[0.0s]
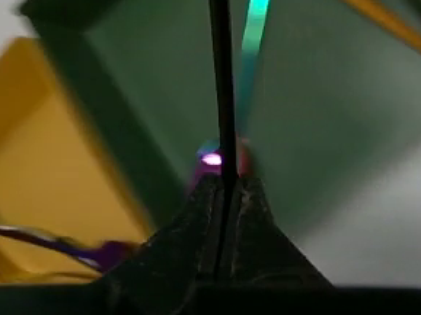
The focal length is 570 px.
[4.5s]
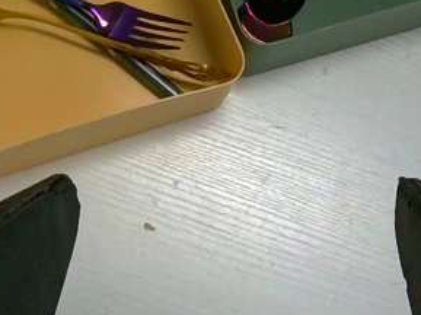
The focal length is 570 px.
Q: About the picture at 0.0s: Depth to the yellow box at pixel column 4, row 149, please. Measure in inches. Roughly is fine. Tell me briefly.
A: Looks like 17 inches.
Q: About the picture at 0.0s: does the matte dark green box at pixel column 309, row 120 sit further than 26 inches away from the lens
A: No.
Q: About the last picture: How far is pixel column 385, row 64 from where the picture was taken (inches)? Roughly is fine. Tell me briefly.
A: It's roughly 15 inches from the lens.
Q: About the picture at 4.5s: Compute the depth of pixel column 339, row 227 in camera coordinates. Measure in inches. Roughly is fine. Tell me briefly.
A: The camera is 14 inches from pixel column 339, row 227.
